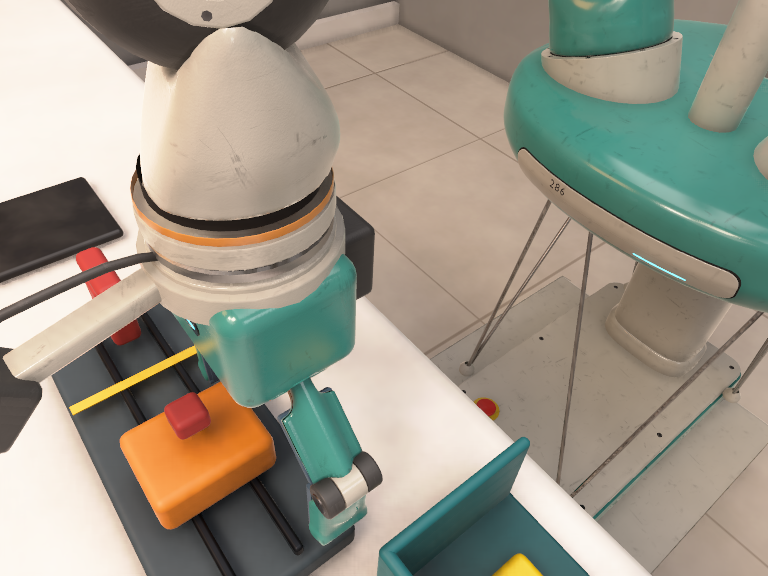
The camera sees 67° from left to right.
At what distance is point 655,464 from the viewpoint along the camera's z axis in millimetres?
997

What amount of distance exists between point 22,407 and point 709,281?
0.563 metres

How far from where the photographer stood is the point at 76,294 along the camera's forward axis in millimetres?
409

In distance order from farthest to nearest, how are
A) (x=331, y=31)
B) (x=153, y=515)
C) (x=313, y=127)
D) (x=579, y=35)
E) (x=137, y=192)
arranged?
(x=331, y=31), (x=579, y=35), (x=153, y=515), (x=137, y=192), (x=313, y=127)

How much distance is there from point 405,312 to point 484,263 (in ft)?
0.943

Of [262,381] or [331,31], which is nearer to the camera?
[262,381]

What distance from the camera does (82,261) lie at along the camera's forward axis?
0.316 m

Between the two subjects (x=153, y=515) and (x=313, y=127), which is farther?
(x=153, y=515)

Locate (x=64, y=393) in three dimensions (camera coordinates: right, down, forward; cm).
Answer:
(-18.1, 6.0, 33.1)

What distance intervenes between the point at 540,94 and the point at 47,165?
0.514 meters

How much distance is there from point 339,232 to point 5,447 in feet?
0.393

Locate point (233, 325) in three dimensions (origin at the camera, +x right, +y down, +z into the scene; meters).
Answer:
(-0.046, 0.011, 0.177)

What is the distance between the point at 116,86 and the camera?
0.622m

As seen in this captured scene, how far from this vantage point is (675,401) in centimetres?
101.7

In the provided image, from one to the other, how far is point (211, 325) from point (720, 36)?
0.884m

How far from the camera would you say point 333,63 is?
239.1 cm

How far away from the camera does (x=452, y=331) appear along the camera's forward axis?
4.585ft

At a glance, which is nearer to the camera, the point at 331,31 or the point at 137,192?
the point at 137,192

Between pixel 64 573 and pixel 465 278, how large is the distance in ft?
4.300

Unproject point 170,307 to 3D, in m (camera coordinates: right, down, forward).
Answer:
(-0.068, 0.006, 0.186)

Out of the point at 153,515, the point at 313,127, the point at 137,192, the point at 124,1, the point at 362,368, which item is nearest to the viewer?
the point at 124,1

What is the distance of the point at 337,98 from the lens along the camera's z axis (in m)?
2.184

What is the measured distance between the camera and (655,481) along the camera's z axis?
0.979 m
